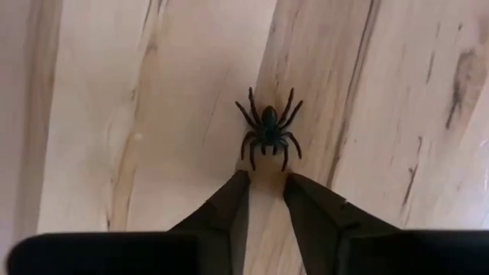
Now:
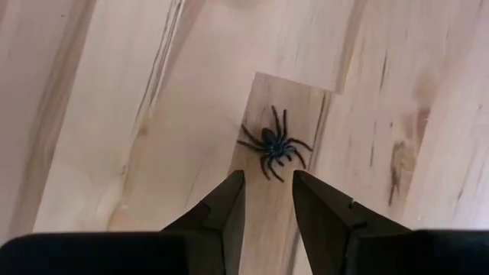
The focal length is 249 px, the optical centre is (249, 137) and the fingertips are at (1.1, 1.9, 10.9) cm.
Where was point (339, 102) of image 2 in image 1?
out of view
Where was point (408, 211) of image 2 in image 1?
[468, 136]
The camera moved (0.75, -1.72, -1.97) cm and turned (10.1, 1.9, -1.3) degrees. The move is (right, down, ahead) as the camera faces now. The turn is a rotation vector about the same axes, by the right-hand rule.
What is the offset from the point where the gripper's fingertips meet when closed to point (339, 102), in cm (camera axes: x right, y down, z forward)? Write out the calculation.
Same point in image 1: out of view, so can't triangulate
Depth by eye ≈ 12.0 cm
Right of the camera = (x − centre x) × depth / focal length = (339 − 249) × 12.0 / 249 = 4.3 cm
Down from the camera = (y − centre y) × depth / focal length = (102 − 137) × 12.0 / 249 = -1.7 cm
Offset = (right, down, depth) − fingertips = (4.3, -1.7, 12.0) − (1.1, 1.9, 10.9) = (3.2, -3.6, 1.1) cm
Between the fingers? no
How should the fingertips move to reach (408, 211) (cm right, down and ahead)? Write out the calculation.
Same point in image 1: (468, 136)
Lens distortion: small
With the camera's turn undone = (468, 136) rotated by (-10.1, -1.9, 1.3) degrees = (457, 185)
Disparity in x = 457 − 408 = 49 px
Pixels from centre = 457 − 249 = 208 px
Depth = (focal length × move right − pixels from centre × move ahead) / disparity = (249 × 0.75 − 208 × (-1.97)) / 49 = (186.75 − (-409.76)) / 49 = 596.51 / 49 = 12.2 cm
Right of the camera = (x − centre x) × depth / focal length = (408 − 249) × 12.2 / 249 = 7.8 cm
Down from the camera = (y − centre y) × depth / focal length = (211 − 137) × 12.2 / 249 = 3.6 cm
Offset = (right, down, depth) − fingertips = (7.8, 3.6, 12.2) − (1.1, 1.9, 10.9) = (6.7, 1.7, 1.3) cm
Between the fingers? no
